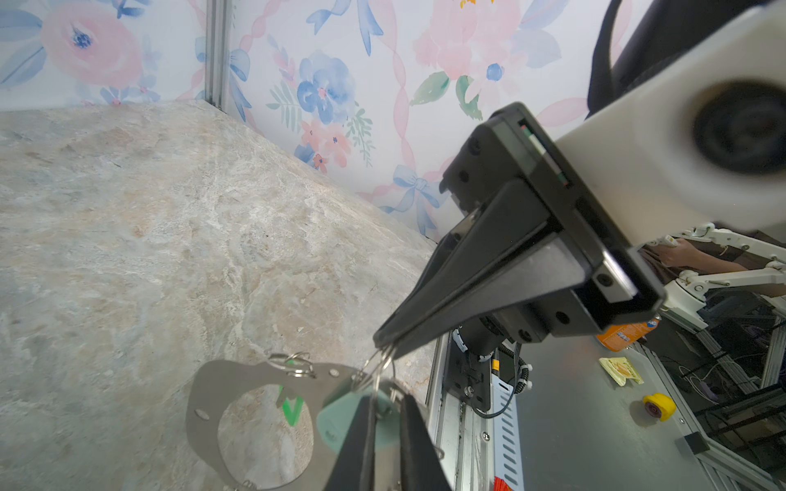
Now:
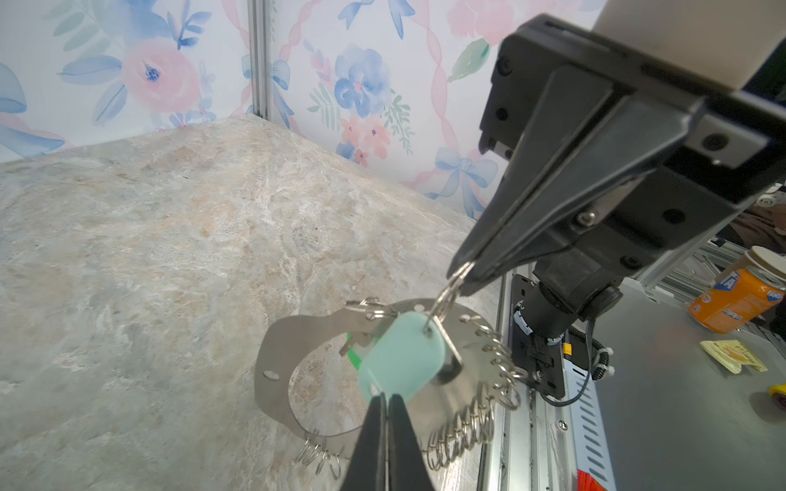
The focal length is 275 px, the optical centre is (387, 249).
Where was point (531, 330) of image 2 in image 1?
[466, 348]
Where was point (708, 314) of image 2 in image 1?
[607, 335]
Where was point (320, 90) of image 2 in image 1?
[281, 89]
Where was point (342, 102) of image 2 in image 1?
[304, 105]
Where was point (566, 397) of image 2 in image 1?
[491, 410]
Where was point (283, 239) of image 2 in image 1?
[229, 245]
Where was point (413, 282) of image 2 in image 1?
[363, 297]
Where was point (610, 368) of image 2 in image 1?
[529, 383]
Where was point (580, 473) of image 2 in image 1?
[496, 479]
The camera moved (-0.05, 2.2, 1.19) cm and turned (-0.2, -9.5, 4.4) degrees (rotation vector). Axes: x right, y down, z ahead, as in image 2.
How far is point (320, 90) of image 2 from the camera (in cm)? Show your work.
Match in image 1: (281, 89)
Lens distortion: small, but non-square pixels can throw off triangulation
Depth by eye ~ 68.1 cm
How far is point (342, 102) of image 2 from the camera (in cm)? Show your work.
Match in image 1: (304, 105)
Lens distortion: small, but non-square pixels can throw off triangulation
Depth by eye ~ 67.5 cm
